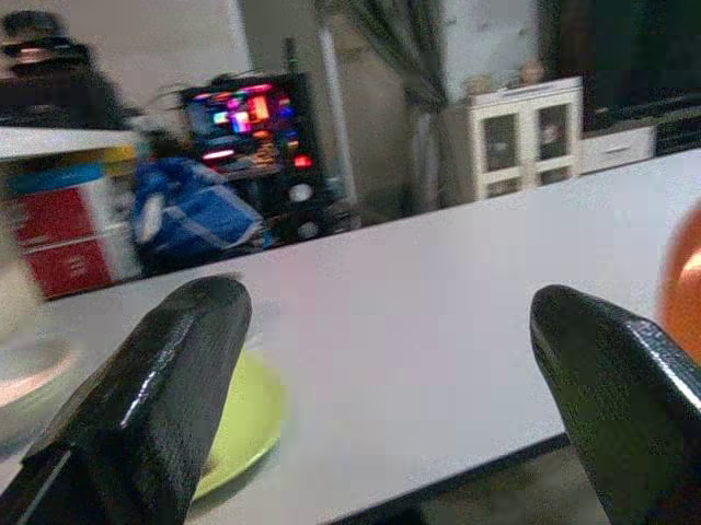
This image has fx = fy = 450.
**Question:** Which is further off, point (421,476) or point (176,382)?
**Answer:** point (421,476)

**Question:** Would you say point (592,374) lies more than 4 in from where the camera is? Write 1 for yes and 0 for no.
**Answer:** 0

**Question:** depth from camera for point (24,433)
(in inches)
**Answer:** 16

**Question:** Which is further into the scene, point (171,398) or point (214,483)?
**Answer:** point (214,483)

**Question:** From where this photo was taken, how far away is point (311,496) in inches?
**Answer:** 12

